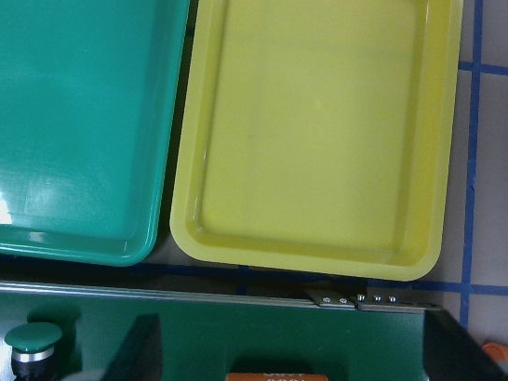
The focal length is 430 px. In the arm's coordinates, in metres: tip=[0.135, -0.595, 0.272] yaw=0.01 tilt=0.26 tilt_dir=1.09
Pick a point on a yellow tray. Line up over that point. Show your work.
Yellow tray: pixel (314, 155)
Spot straight below the gripper: (239, 258)
Gap right in the picture ≈ 0.080 m
Gap up in the picture ≈ 0.099 m
Picture right, in the arm's axes = (cos(yaw), sin(yaw)) = (cos(0.01), sin(0.01)) = (1.000, 0.010)
Picture up, in the arm's axes = (-sin(yaw), cos(yaw)) = (-0.010, 1.000)
Move = gap right × picture right + gap up × picture up = 0.080 × (1.000, 0.010) + 0.099 × (-0.010, 1.000) = (0.079, 0.100) m
New position = tip + move = (0.135, -0.595) + (0.079, 0.100) = (0.214, -0.495) m
Length of the move = √(0.079² + 0.100²) = 0.127 m
Lined up before the move (within 0.02 m)? 0.127 ≥ 0.02, so no
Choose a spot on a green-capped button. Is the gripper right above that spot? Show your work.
Green-capped button: pixel (30, 337)
Spot straight below the gripper: (239, 258)
Gap right in the picture ≈ -0.166 m
Gap up in the picture ≈ -0.049 m
Picture right, in the arm's axes = (cos(yaw), sin(yaw)) = (cos(0.01), sin(0.01)) = (1.000, 0.010)
Picture up, in the arm's axes = (-sin(yaw), cos(yaw)) = (-0.010, 1.000)
Move = gap right × picture right + gap up × picture up = -0.166 × (1.000, 0.010) + (-0.049) × (-0.010, 1.000) = (-0.166, -0.051) m
New position = tip + move = (0.135, -0.595) + (-0.166, -0.051) = (-0.031, -0.646) m
Length of the move = √((-0.166)² + (-0.051)²) = 0.174 m
Lined up (within 0.02 m)? 0.174 ≥ 0.02, so no
